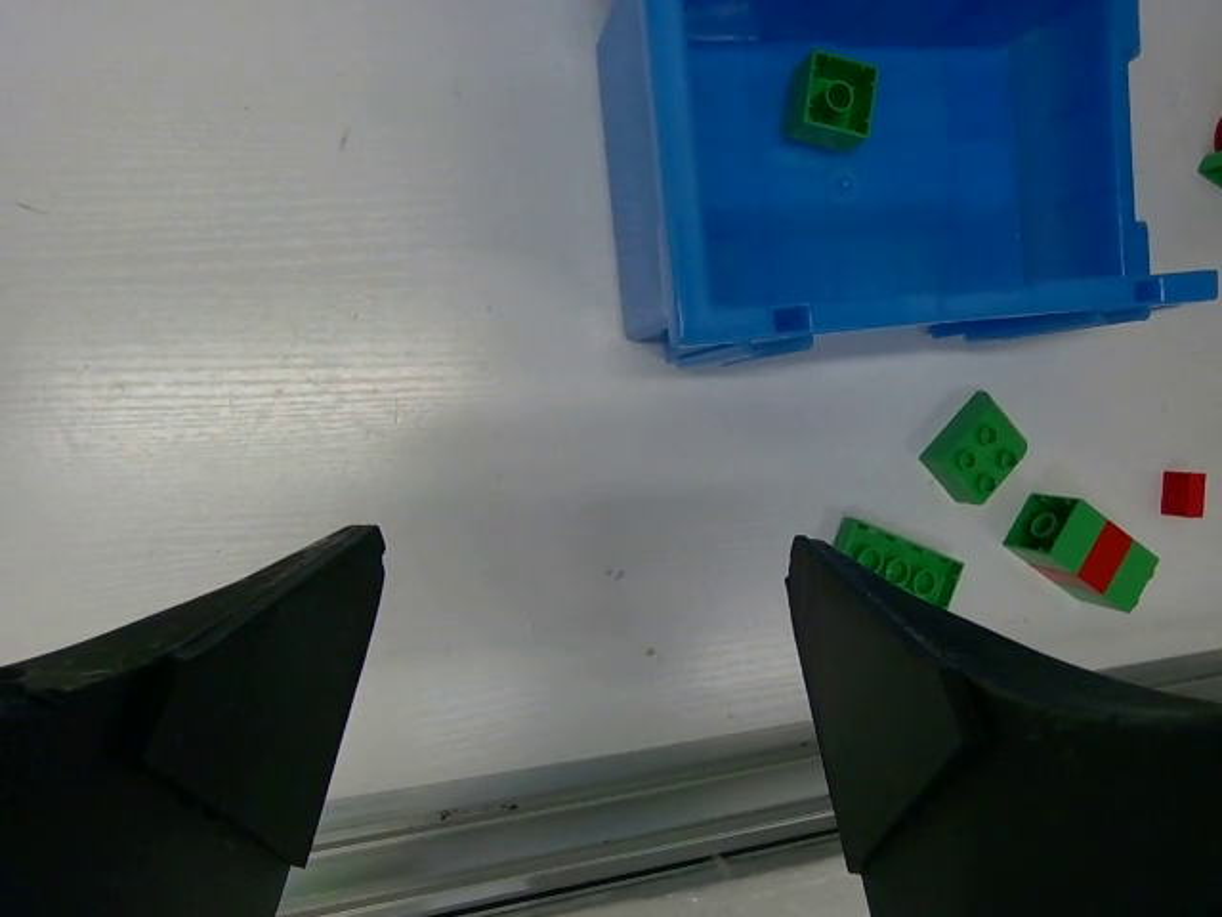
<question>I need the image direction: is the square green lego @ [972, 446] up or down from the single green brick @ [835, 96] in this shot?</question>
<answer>down</answer>
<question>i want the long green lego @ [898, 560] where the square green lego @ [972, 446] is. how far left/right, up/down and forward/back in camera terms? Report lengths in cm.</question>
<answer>3 right, 5 up and 0 back</answer>
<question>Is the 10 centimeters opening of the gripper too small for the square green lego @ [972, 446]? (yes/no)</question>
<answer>No</answer>
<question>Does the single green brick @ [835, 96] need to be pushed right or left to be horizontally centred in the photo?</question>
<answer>left</answer>
